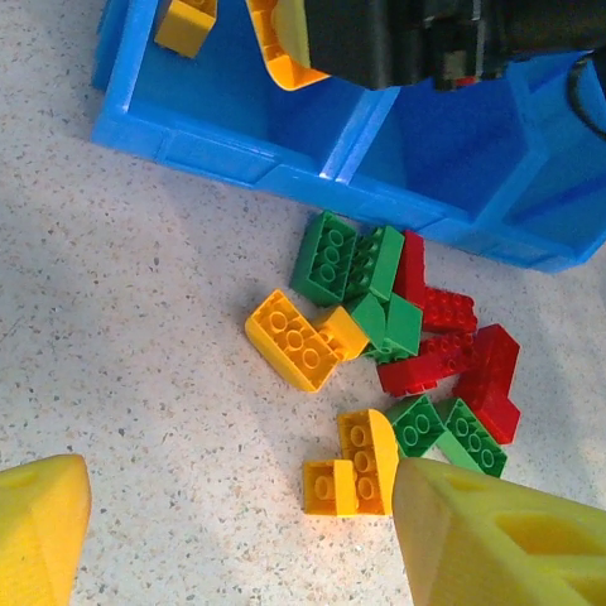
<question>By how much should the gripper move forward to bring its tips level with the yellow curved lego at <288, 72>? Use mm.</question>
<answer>About 204 millimeters, forward only.</answer>
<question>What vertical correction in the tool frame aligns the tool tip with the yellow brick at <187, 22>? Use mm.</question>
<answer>The TCP, moving up or down in gripper coordinates to center on the yellow brick at <187, 22>, needs to go 92 millimeters up.</answer>
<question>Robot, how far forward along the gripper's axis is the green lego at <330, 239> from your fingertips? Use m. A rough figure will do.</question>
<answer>0.27 meters ahead.</answer>
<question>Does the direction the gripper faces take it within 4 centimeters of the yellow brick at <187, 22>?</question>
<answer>No.</answer>
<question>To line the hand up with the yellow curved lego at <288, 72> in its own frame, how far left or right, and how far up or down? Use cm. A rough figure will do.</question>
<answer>Move the gripper 2 centimeters to the right and 6 centimeters up.</answer>
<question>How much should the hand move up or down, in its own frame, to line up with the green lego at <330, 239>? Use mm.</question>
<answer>For the arm to point straight at the green lego at <330, 239>, its up/down shift in the tool frame is 49 millimeters down.</answer>
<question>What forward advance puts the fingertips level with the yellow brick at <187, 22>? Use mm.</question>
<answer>321 millimeters.</answer>
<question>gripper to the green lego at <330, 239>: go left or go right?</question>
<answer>That's right.</answer>
